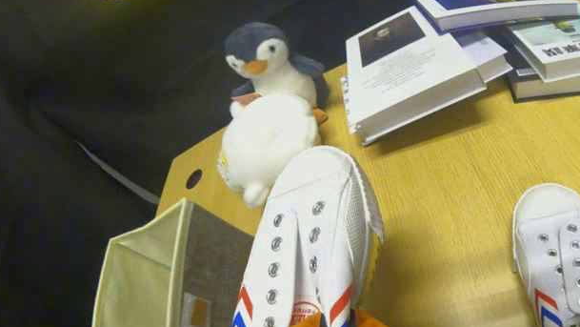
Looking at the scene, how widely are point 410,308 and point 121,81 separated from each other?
2.848 feet

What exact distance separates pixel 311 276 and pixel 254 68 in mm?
408

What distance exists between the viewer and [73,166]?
0.840 meters

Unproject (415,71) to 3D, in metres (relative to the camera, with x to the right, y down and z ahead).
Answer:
(0.147, -0.131, 0.342)

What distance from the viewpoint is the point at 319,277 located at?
0.136 m

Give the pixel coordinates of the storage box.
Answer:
[162,309]

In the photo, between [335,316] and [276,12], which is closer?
[335,316]

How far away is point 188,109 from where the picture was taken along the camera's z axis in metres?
0.823

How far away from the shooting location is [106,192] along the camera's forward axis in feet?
2.999

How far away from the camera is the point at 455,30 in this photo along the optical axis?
0.342 m

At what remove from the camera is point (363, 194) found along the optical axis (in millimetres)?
159

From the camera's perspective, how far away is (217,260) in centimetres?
28.8

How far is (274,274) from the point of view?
0.501 ft

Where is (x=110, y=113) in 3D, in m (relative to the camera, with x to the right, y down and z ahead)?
(-0.541, -0.180, 0.821)

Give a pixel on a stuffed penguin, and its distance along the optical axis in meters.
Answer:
[270,109], 0.439 meters

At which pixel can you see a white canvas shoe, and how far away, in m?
[305, 247], 0.154 m

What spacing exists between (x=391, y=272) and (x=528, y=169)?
0.201 m

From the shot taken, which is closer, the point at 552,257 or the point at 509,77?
the point at 552,257

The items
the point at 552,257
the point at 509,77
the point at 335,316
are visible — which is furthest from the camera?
the point at 509,77

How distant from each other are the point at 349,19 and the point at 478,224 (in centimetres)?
57.0
